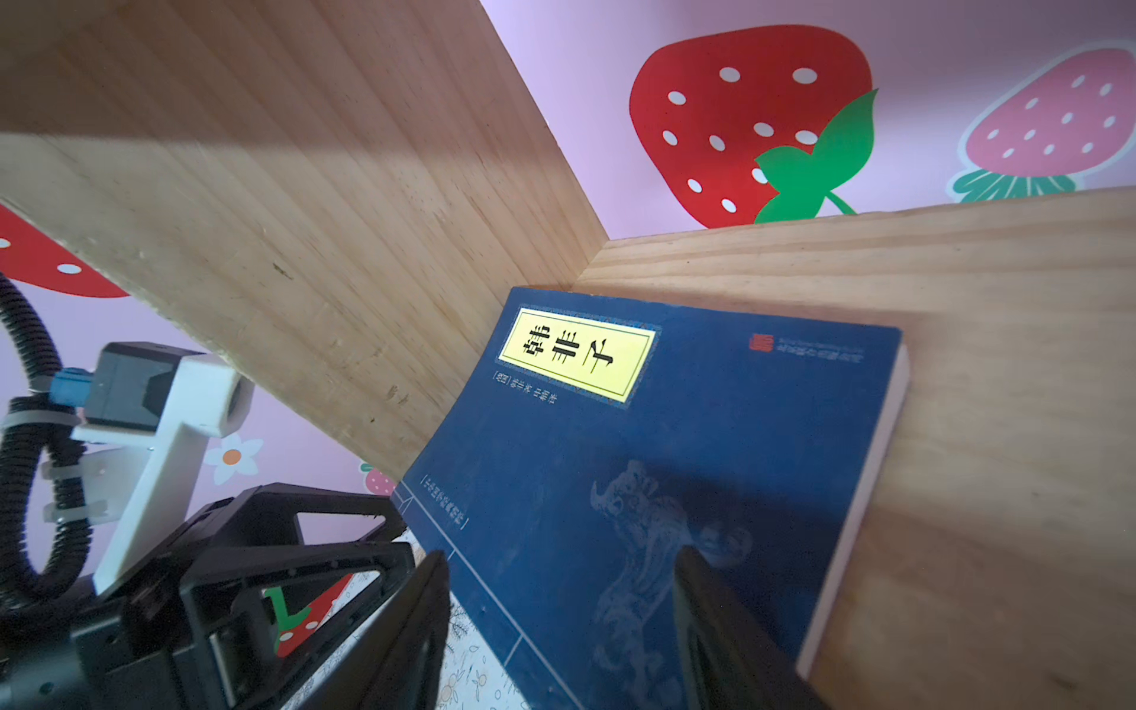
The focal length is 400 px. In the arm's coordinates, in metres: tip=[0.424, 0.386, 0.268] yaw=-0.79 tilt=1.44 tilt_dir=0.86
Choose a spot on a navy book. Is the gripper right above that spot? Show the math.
Navy book: at (641, 430)
Going straight down, the gripper lands at: (609, 619)
Gap right in the picture ≈ 0.022 m
Gap up in the picture ≈ 0.049 m
Picture right, in the arm's axes = (cos(yaw), sin(yaw)) = (cos(-0.79), sin(-0.79)) = (0.704, -0.710)
Picture up, in the arm's axes = (-sin(yaw), cos(yaw)) = (0.710, 0.704)
Move = gap right × picture right + gap up × picture up = 0.022 × (0.704, -0.710) + 0.049 × (0.710, 0.704) = (0.050, 0.019) m
Target = tip + move = (0.424, 0.386) + (0.050, 0.019) = (0.474, 0.405) m
Length of the move = √(0.050² + 0.019²) = 0.053 m
Lined up (within 0.02 m)? 0.053 ≥ 0.02, so no
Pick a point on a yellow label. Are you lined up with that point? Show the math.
Yellow label: at (589, 353)
Going straight down, the gripper lands at: (609, 619)
Gap right in the picture ≈ 0.009 m (as if seen from straight overhead; perspective puts the point's pixel left of the landing spot)
Gap up in the picture ≈ 0.093 m
Picture right, in the arm's axes = (cos(yaw), sin(yaw)) = (cos(-0.79), sin(-0.79)) = (0.704, -0.710)
Picture up, in the arm's axes = (-sin(yaw), cos(yaw)) = (0.710, 0.704)
Move = gap right × picture right + gap up × picture up = 0.009 × (0.704, -0.710) + 0.093 × (0.710, 0.704) = (0.072, 0.059) m
Target = tip + move = (0.424, 0.386) + (0.072, 0.059) = (0.496, 0.445) m
Length of the move = √(0.072² + 0.059²) = 0.093 m
Lined up (within 0.02 m)? 0.093 ≥ 0.02, so no
